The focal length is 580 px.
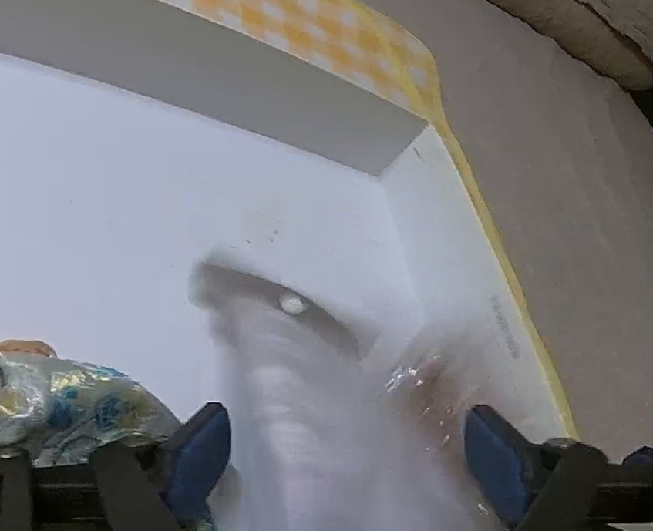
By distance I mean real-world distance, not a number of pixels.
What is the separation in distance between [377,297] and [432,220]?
5.9cm

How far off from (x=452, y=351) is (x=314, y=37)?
26.5 cm

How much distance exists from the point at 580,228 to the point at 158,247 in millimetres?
443

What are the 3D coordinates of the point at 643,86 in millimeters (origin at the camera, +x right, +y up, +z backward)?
(744, 430, -1167)

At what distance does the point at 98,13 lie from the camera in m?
0.22

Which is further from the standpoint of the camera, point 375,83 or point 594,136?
point 594,136

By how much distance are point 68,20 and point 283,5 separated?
0.23 metres

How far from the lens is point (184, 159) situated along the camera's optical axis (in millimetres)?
250

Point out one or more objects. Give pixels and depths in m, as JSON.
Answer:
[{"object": "white box", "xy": [118, 28], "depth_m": 0.227}, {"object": "brocade pouch", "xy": [41, 404], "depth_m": 0.101}]

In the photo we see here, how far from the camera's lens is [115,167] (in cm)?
22.2

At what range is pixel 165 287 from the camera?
20.6cm

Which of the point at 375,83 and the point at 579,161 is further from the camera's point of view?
the point at 579,161

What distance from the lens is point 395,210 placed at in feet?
1.08

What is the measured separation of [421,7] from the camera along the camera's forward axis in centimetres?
62.9

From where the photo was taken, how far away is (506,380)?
0.820ft

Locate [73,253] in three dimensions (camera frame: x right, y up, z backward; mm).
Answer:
(-89, 4, -189)

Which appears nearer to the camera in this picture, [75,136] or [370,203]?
[75,136]

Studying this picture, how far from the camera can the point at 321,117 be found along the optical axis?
299 mm
